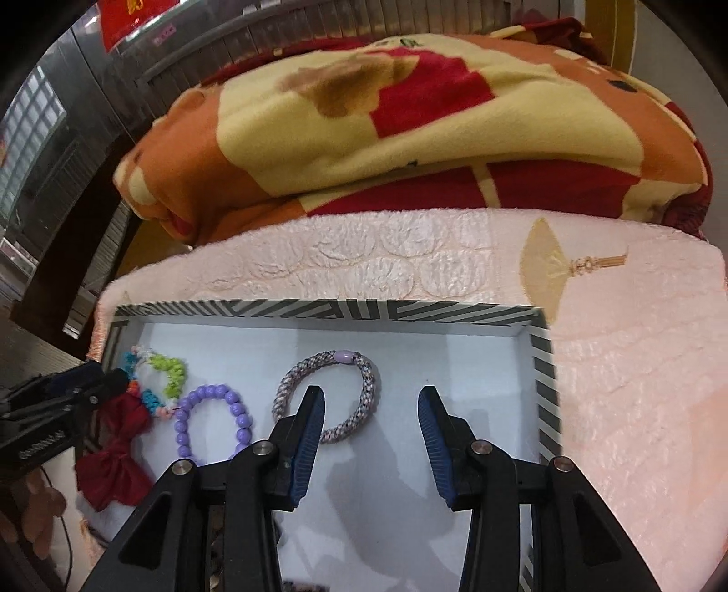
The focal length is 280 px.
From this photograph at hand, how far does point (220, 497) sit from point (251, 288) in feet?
0.489

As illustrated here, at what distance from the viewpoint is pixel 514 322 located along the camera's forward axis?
0.136m

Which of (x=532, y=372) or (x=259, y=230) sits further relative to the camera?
(x=259, y=230)

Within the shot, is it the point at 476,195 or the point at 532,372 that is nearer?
the point at 532,372

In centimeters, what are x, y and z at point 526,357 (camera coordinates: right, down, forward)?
(8.8, 1.9, 13.6)

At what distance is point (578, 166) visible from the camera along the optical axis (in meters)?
0.135

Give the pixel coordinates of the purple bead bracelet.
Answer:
(213,423)

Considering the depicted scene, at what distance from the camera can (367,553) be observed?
0.116 meters

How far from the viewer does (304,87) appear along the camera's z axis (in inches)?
5.06

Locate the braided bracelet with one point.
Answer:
(330, 396)

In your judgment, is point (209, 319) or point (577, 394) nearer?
point (577, 394)

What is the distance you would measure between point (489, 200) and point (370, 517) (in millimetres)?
222

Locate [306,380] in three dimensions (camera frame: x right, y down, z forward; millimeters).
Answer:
(-36, 35, 162)

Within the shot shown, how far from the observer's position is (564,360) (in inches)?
5.71

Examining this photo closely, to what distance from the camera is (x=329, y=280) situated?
6.94 inches

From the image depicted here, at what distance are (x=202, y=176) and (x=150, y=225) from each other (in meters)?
0.262

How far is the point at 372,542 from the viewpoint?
0.119m

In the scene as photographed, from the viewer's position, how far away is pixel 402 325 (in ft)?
0.512

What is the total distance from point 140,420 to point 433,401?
0.210 metres
